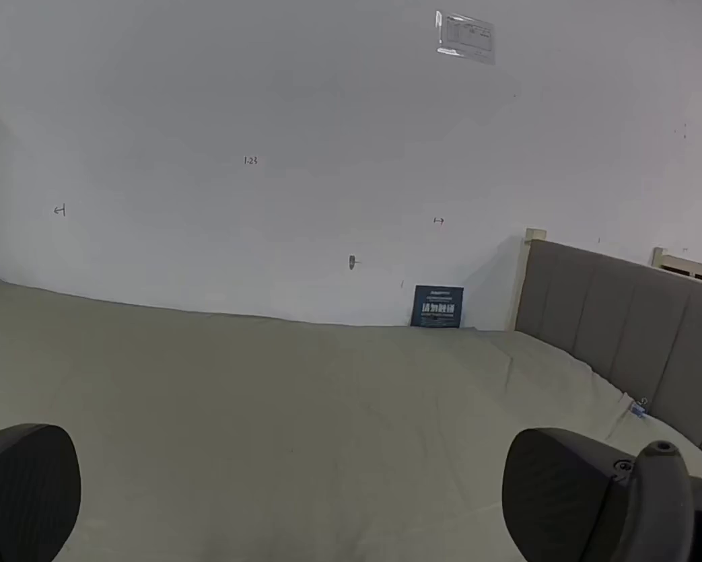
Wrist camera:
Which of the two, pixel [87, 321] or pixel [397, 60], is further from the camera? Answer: pixel [397, 60]
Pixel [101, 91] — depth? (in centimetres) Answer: 93.6cm
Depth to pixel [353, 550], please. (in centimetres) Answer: 37.5cm
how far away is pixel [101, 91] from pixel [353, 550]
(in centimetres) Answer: 133.4cm
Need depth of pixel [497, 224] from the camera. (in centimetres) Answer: 125.8cm
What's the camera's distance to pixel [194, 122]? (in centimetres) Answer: 102.1cm
